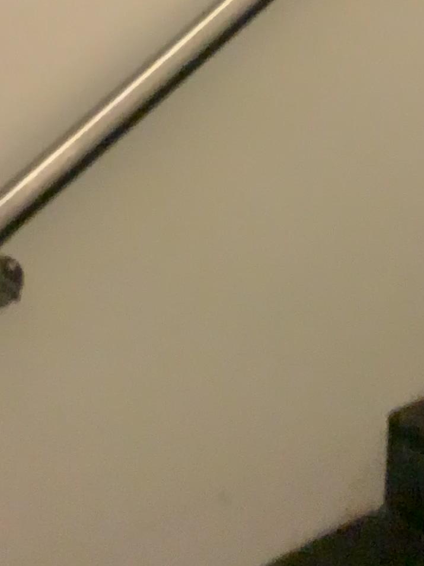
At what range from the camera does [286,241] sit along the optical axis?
1.26m

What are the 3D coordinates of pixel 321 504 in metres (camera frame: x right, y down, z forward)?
(0.17, 0.33, 1.49)

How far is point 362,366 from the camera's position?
144cm

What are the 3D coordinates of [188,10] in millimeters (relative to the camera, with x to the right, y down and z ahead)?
(-27, -305, 1056)

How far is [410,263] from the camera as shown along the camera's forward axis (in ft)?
4.71

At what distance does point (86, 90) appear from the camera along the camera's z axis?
1013mm

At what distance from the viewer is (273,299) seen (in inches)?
50.4

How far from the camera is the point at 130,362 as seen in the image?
1.17m

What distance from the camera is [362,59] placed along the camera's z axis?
124 cm

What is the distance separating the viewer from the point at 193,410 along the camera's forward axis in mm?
1266

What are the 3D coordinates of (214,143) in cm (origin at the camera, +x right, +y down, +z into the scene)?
(0, -17, 114)

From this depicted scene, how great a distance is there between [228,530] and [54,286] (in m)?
0.50

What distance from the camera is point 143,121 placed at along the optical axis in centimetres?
107
